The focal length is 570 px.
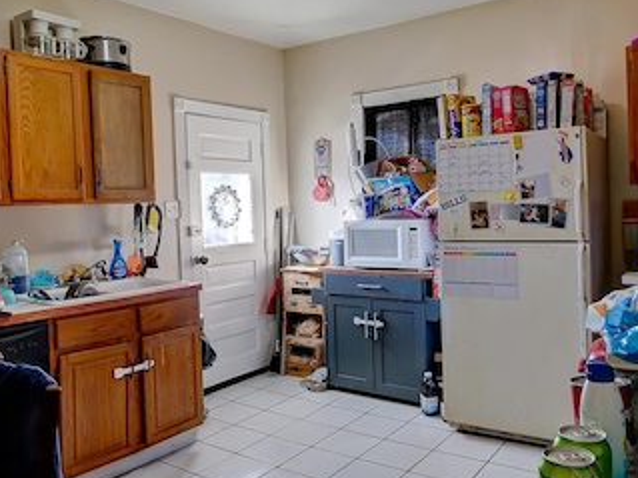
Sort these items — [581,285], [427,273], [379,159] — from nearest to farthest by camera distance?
[581,285]
[427,273]
[379,159]

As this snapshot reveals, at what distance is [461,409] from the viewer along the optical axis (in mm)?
3404

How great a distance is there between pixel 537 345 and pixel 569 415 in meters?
0.38

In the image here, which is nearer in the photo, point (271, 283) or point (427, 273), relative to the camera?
point (427, 273)

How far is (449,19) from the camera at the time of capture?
415cm

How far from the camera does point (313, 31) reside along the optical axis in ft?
14.8

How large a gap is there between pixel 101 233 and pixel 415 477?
2328 millimetres

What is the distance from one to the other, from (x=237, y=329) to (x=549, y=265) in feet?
7.99

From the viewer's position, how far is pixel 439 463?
120 inches

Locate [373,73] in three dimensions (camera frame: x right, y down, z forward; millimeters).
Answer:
(427, -1337, 4541)

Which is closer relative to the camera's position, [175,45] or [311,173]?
[175,45]

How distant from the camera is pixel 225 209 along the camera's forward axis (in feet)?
14.5

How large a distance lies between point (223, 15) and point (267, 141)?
3.67 ft

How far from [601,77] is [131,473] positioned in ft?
11.9

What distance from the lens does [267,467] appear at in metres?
3.05

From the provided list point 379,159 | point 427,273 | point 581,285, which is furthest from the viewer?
point 379,159

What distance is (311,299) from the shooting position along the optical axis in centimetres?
452

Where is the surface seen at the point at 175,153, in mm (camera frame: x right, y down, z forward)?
(-1034, -619, 4020)

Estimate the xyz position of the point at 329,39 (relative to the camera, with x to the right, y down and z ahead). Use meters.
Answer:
(0.08, -1.69, 4.74)

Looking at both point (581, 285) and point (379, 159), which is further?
point (379, 159)

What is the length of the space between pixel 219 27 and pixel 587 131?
2.72 m

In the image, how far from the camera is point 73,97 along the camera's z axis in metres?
3.05

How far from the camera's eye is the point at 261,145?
4.73 meters
